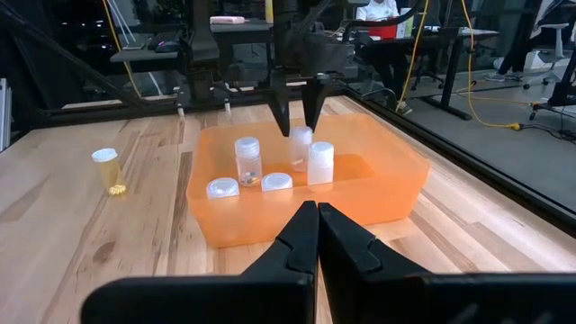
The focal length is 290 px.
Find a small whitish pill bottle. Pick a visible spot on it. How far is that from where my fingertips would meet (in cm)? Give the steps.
Where the fingertips would meet: pixel (320, 212), depth: about 10.9 cm
Small whitish pill bottle: pixel (247, 145), depth: about 36.7 cm
Ahead = object depth - fingertip depth = 36.7 - 10.9 = 25.8 cm
Right of the fingertips: about -6.7 cm
Down from the fingertips: about -4.1 cm
Total distance = sqrt(ahead^2 + right^2 + down^2) = sqrt(25.8^2 + (-6.7)^2 + (-4.1)^2) = 27.0 cm
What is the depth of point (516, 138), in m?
2.534
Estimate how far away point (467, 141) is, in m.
2.497
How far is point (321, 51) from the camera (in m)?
0.333
